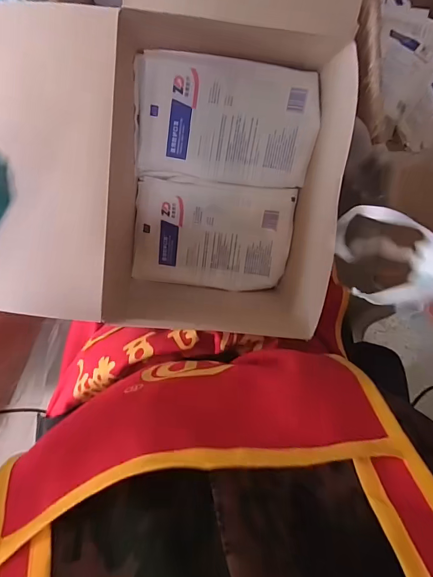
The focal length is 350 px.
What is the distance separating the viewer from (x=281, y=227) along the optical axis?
419 mm

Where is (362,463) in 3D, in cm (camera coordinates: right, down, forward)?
(7.4, 8.6, 19.5)

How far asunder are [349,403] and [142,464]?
0.404 ft

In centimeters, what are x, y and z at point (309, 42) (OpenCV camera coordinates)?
(8.3, -22.0, 28.3)

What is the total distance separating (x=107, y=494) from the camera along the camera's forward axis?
18.4 cm

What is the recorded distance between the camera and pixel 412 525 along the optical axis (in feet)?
0.561

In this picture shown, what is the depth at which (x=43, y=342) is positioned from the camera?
0.626 metres

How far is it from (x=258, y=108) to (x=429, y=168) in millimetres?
282

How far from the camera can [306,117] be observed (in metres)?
0.353

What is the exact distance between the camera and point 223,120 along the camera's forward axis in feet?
1.183

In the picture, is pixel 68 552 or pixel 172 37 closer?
pixel 68 552

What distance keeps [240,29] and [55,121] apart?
0.596 ft

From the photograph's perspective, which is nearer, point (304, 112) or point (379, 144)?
point (304, 112)

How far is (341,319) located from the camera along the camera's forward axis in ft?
1.604

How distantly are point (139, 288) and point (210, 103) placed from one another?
0.250 metres

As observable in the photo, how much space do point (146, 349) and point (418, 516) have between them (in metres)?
0.239

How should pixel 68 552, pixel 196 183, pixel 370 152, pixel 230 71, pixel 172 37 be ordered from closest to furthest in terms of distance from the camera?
pixel 68 552 → pixel 172 37 → pixel 230 71 → pixel 196 183 → pixel 370 152

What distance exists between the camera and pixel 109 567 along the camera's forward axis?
0.545 ft

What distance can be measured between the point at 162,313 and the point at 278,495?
0.326 metres

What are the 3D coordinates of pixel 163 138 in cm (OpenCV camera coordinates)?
(-6.0, -17.1, 37.3)

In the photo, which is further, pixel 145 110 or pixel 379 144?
pixel 379 144

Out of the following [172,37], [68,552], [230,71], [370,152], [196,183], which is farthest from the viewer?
[370,152]

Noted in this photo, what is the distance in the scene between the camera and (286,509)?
18.2cm
